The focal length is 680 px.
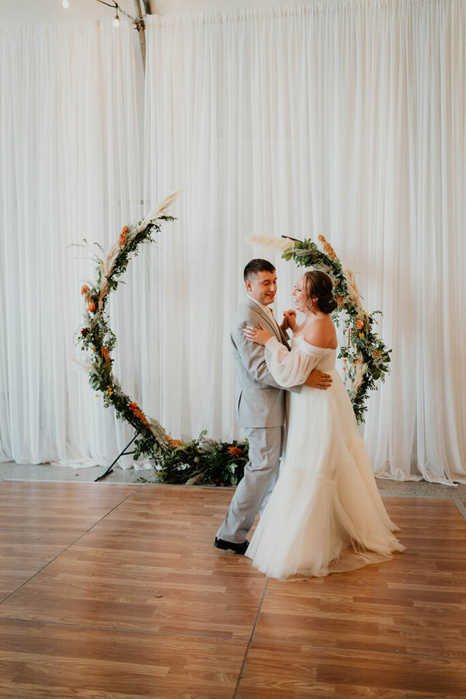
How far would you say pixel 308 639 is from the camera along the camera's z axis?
9.16 feet

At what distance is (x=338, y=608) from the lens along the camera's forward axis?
3.08 metres

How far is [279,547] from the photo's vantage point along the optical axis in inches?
137

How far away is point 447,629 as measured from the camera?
9.45 feet

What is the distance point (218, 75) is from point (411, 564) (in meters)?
4.08

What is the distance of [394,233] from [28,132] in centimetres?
328

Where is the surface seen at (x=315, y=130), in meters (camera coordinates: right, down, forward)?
(0.66, -1.75, 5.42)

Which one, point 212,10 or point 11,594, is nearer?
point 11,594

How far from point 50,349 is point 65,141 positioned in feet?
5.96

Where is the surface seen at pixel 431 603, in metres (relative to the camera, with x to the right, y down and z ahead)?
(0.92, 1.17, 3.12)

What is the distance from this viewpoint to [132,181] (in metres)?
5.74

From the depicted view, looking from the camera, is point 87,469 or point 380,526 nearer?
point 380,526

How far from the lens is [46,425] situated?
19.9ft

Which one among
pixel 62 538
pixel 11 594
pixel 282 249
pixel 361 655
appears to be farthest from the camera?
pixel 282 249

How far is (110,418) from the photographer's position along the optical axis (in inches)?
230

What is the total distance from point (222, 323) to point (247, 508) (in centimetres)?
225

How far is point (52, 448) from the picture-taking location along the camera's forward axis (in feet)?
20.0

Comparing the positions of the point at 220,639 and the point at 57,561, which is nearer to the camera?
the point at 220,639

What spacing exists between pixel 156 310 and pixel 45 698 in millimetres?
3690

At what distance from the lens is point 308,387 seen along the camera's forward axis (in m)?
3.70

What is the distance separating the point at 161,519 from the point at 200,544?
547 millimetres

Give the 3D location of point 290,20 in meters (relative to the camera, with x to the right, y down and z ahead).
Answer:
(0.46, -2.64, 5.44)

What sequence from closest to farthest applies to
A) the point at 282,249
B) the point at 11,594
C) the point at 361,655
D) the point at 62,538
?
the point at 361,655
the point at 11,594
the point at 62,538
the point at 282,249
